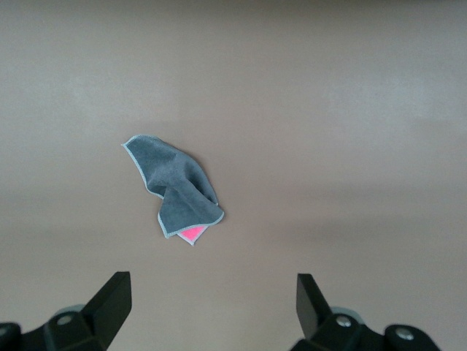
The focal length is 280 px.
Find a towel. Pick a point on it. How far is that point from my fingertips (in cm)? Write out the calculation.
Where the fingertips would meet: pixel (216, 279), depth ≈ 16.4 cm
Towel: pixel (172, 175), depth ≈ 51.2 cm
Ahead = object depth - fingertip depth = 51.2 - 16.4 = 34.8 cm
Right of the fingertips ≈ -10.3 cm
Down from the fingertips ≈ -6.1 cm
Distance = sqrt(ahead^2 + right^2 + down^2) = sqrt(34.8^2 + (-10.3)^2 + (-6.1)^2) = 36.8 cm
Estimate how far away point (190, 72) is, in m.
0.534
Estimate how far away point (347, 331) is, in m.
0.098
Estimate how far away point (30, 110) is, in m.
0.537
